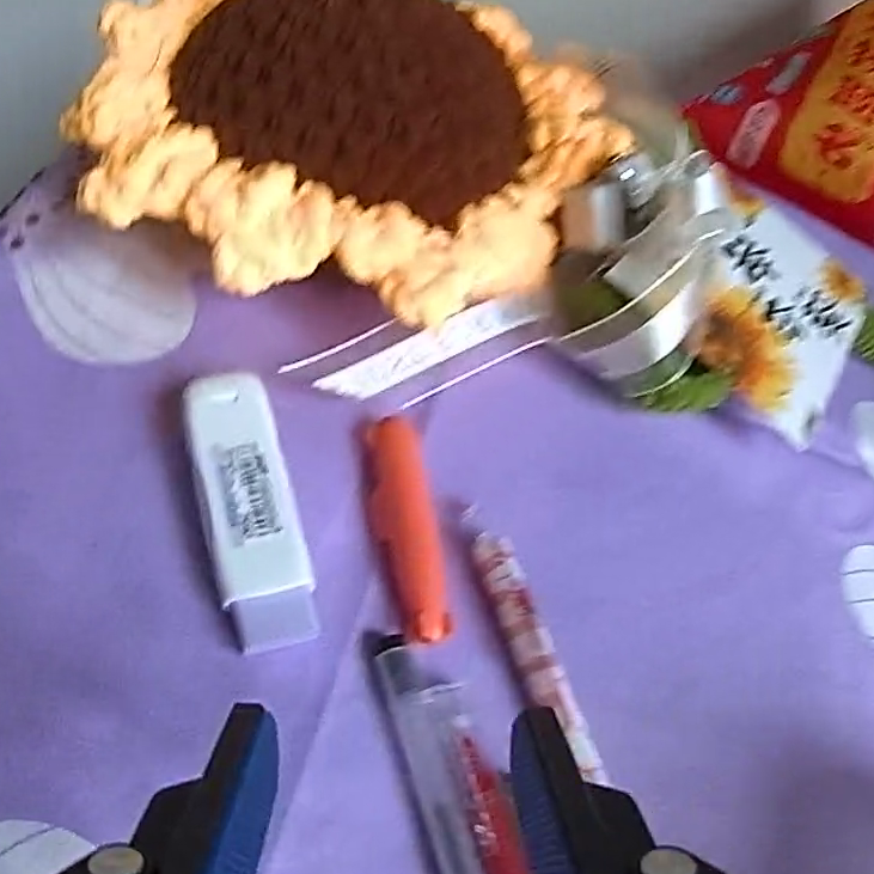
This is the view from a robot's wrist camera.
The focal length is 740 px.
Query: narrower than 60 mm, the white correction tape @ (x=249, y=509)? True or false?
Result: true
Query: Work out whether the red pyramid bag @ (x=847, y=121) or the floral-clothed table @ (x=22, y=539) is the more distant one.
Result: red pyramid bag
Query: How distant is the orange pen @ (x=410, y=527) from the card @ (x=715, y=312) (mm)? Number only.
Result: 132
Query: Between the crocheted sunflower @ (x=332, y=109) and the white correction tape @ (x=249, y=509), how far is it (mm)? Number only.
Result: 121
